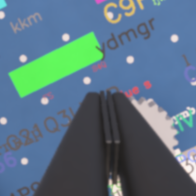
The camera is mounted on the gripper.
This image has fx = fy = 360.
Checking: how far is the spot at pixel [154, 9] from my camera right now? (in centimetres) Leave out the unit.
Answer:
22.7
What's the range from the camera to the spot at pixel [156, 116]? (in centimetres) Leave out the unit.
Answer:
22.5
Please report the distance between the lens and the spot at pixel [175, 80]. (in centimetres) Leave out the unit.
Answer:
23.5
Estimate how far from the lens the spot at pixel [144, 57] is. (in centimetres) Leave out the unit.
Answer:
23.2
